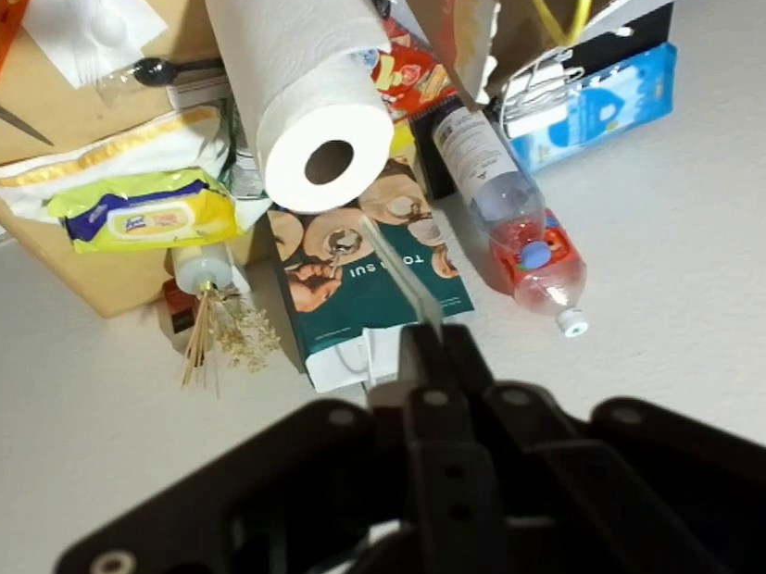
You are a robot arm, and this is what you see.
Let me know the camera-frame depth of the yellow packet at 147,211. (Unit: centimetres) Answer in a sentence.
From where the picture was taken, the yellow packet at 147,211 is about 84.5 centimetres away.

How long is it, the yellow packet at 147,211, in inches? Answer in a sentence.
The estimated length of the yellow packet at 147,211 is 8.1 inches.

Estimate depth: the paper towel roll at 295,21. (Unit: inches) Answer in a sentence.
From the lens, the paper towel roll at 295,21 is about 19.4 inches away.

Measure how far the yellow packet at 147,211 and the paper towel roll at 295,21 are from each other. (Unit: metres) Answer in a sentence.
From the yellow packet at 147,211 to the paper towel roll at 295,21 it is 0.412 metres.

